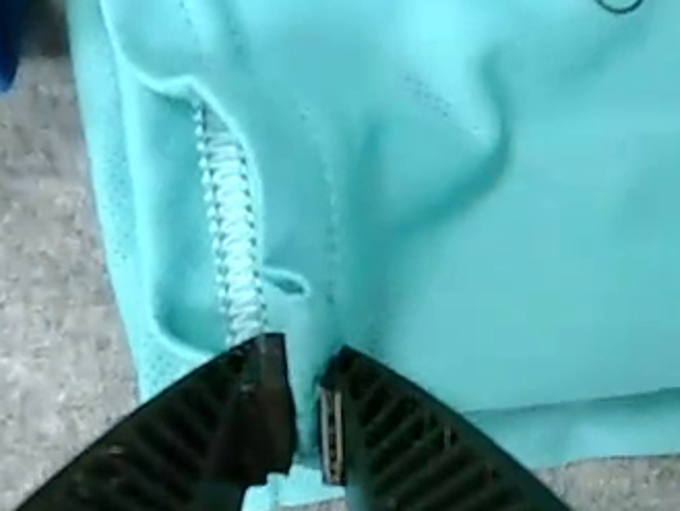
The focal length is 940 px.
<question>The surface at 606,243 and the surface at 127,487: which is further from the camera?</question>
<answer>The surface at 606,243</answer>
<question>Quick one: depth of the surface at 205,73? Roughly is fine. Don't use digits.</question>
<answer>One hundred thirty-five millimetres</answer>
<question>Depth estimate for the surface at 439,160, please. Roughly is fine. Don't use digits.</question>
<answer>One hundred forty millimetres</answer>
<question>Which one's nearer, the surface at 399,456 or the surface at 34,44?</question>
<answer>The surface at 399,456</answer>
